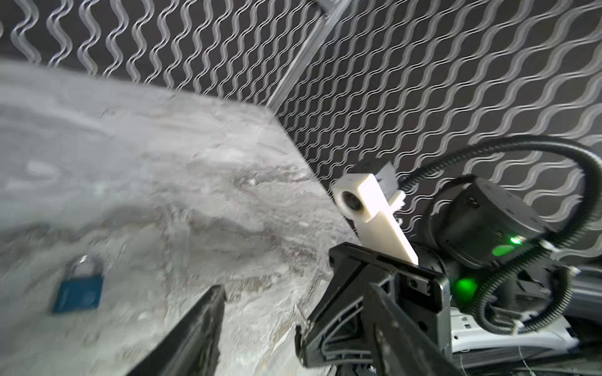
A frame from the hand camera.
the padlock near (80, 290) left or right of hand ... left
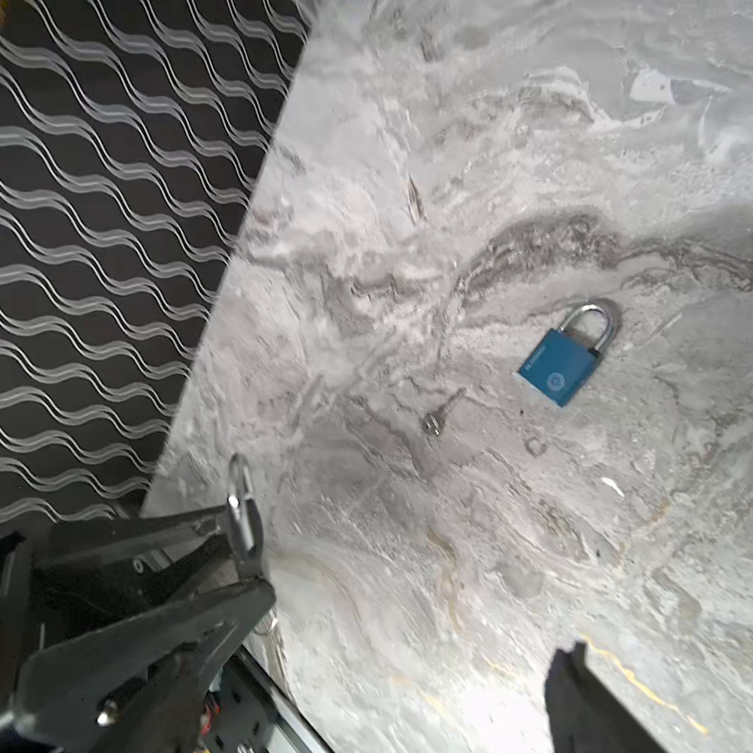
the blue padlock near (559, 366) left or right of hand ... right
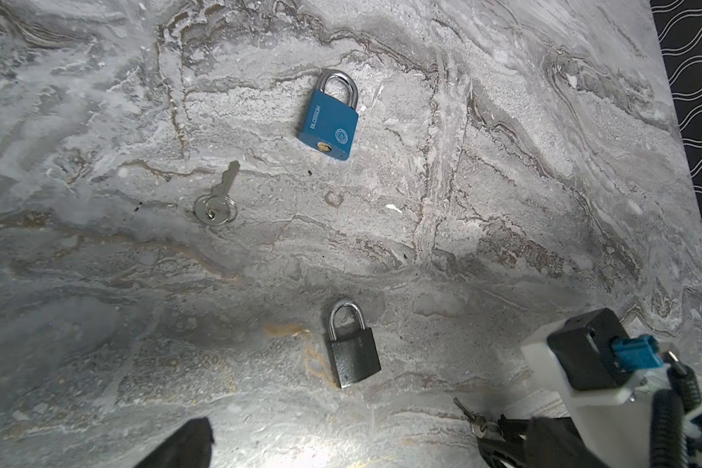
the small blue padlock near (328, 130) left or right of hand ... left
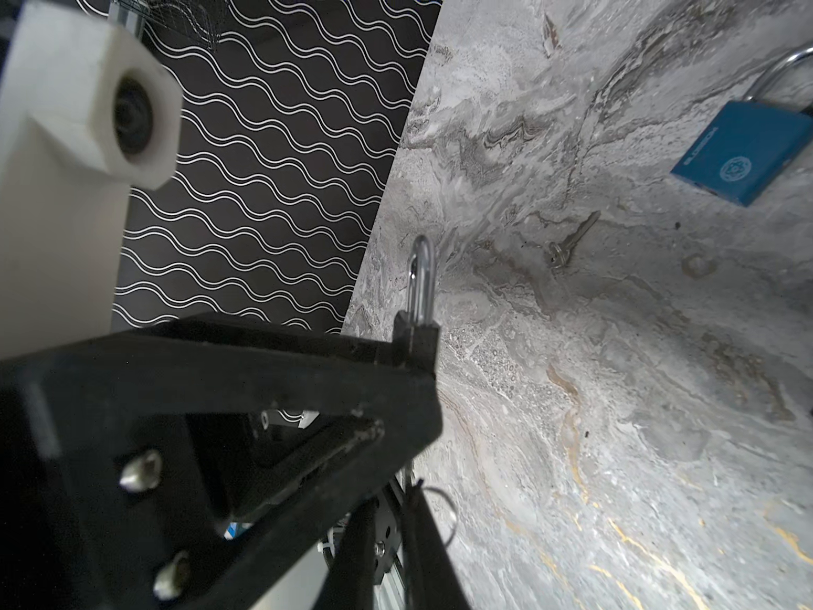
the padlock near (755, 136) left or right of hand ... right
